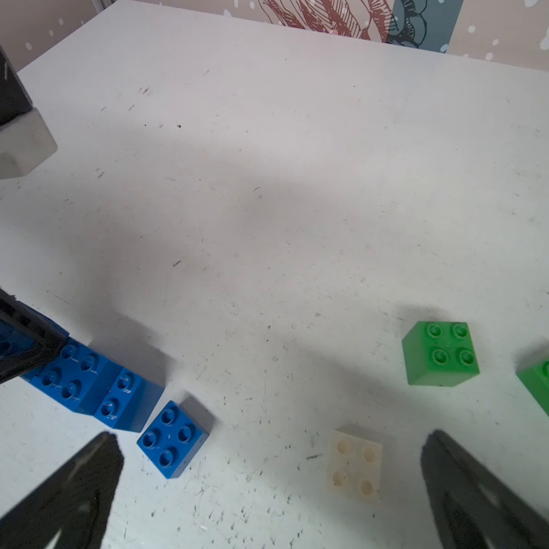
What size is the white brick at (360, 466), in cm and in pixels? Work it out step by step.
Real span ≈ 3.2 cm
Opposite edges: (326, 461), (380, 469)
Span in the image = √((380 − 326)² + (469 − 461)²) = 55 px
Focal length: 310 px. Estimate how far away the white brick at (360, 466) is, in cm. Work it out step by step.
Depth = focal length × real span ÷ span in the image = 310 × 3.2 ÷ 55 = 18.0 cm
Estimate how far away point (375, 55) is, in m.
0.44
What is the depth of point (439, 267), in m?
0.27
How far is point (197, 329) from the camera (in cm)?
25.7
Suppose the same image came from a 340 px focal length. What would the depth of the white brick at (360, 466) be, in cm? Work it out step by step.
Depth = focal length × real span ÷ span in the image = 340 × 3.2 ÷ 55 = 19.8 cm
